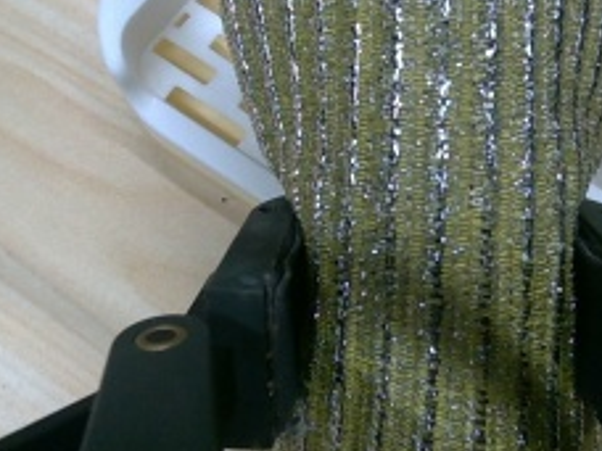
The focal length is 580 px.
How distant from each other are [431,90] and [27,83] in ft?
0.438

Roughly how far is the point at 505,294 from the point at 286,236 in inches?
1.31

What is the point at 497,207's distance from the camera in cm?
7.1

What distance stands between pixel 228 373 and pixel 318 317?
0.048ft

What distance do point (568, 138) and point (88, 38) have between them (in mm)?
141

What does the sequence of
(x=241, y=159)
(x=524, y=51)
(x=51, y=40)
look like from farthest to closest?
(x=51, y=40) → (x=241, y=159) → (x=524, y=51)

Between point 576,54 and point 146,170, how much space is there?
119mm

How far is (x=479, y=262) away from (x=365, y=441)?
2.9 centimetres

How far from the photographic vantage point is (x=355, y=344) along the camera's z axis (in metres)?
0.080

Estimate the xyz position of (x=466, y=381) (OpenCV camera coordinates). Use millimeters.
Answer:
(22, 21, 75)

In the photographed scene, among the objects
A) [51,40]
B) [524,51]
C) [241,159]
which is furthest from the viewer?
[51,40]

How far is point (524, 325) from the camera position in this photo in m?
0.074

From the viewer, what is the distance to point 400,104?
0.070 meters

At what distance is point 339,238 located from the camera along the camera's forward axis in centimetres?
7.9

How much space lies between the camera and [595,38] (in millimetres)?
68

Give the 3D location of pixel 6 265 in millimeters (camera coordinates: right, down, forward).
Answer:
(-73, 10, 155)

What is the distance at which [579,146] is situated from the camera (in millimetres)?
75

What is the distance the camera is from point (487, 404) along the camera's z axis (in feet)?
0.245

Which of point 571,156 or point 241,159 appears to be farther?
point 241,159

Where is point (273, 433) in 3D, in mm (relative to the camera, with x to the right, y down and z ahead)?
(-3, 28, 78)

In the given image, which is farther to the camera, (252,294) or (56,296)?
(56,296)

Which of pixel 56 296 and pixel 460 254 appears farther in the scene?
pixel 56 296

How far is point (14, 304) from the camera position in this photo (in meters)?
0.152
